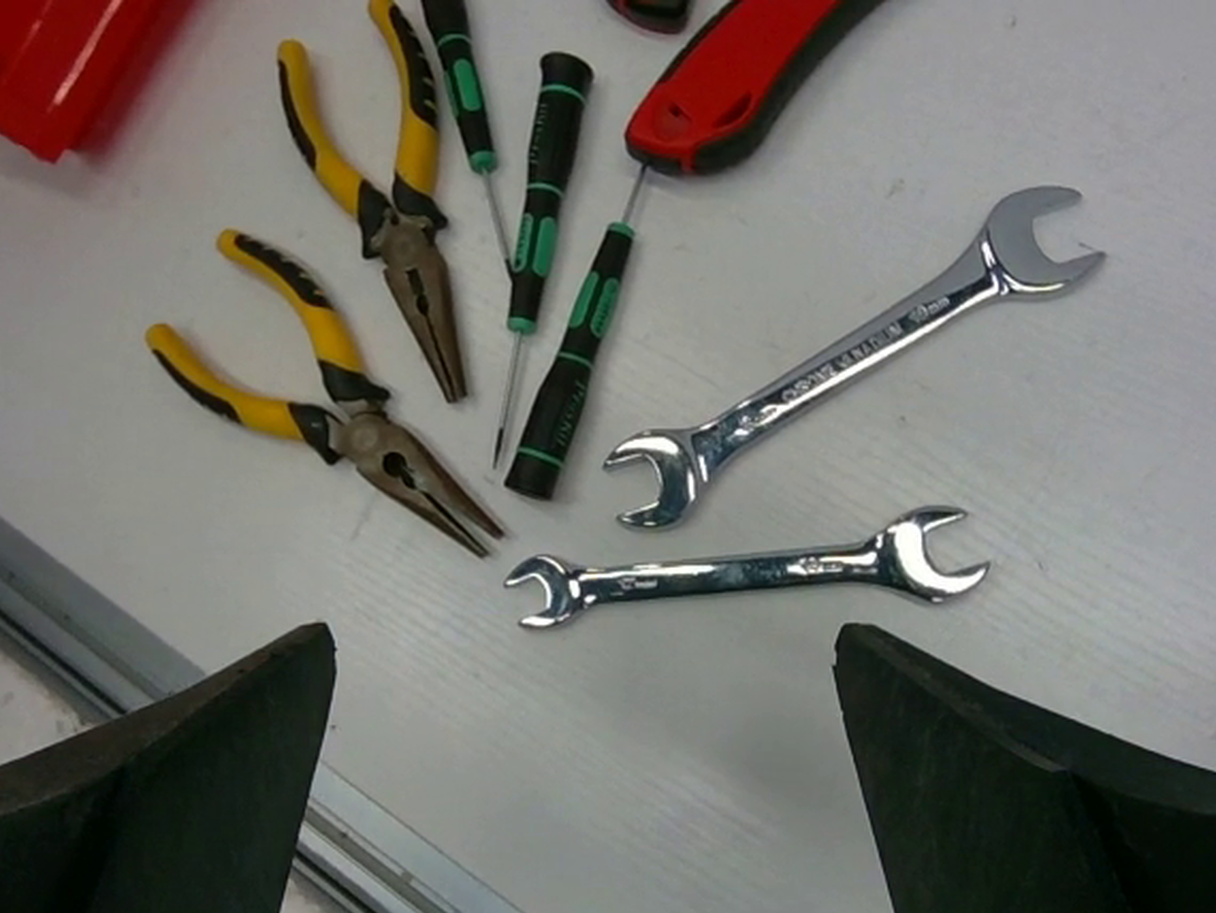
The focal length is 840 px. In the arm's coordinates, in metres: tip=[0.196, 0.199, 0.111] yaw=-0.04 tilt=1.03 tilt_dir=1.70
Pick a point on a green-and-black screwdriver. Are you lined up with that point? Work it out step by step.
Green-and-black screwdriver: pixel (553, 143)
Spot straight below the gripper: (685, 652)
Error right in the image: about -0.038 m
Error up in the image: about 0.174 m
Image right, in the arm's axes = (cos(yaw), sin(yaw)) = (cos(-0.04), sin(-0.04)) = (0.999, -0.040)
Image up, in the arm's axes = (-sin(yaw), cos(yaw)) = (0.040, 0.999)
Move = error right * image right + error up * image up = -0.038 * (0.999, -0.040) + 0.174 * (0.040, 0.999) = (-0.031, 0.175) m
Target = tip + move = (0.196, 0.199) + (-0.031, 0.175) = (0.165, 0.374) m
Distance to move = sqrt((-0.031)^2 + 0.175^2) = 0.178 m
Lined up (within 0.02 m)? 0.178 >= 0.02, so no
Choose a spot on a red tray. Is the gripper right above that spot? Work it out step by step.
Red tray: pixel (33, 65)
Spot straight below the gripper: (685, 652)
Error right in the image: about -0.231 m
Error up in the image: about 0.218 m
Image right, in the arm's axes = (cos(yaw), sin(yaw)) = (cos(-0.04), sin(-0.04)) = (0.999, -0.040)
Image up, in the arm's axes = (-sin(yaw), cos(yaw)) = (0.040, 0.999)
Move = error right * image right + error up * image up = -0.231 * (0.999, -0.040) + 0.218 * (0.040, 0.999) = (-0.222, 0.227) m
Target = tip + move = (0.196, 0.199) + (-0.222, 0.227) = (-0.026, 0.426) m
Distance to move = sqrt((-0.222)^2 + 0.227^2) = 0.318 m
Lined up (within 0.02 m)? 0.318 >= 0.02, so no
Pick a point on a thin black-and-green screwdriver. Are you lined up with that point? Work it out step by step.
Thin black-and-green screwdriver: pixel (455, 54)
Spot straight below the gripper: (685, 652)
Error right in the image: about -0.075 m
Error up in the image: about 0.215 m
Image right, in the arm's axes = (cos(yaw), sin(yaw)) = (cos(-0.04), sin(-0.04)) = (0.999, -0.040)
Image up, in the arm's axes = (-sin(yaw), cos(yaw)) = (0.040, 0.999)
Move = error right * image right + error up * image up = -0.075 * (0.999, -0.040) + 0.215 * (0.040, 0.999) = (-0.066, 0.218) m
Target = tip + move = (0.196, 0.199) + (-0.066, 0.218) = (0.130, 0.417) m
Distance to move = sqrt((-0.066)^2 + 0.218^2) = 0.228 m
Lined up (within 0.02 m)? 0.228 >= 0.02, so no
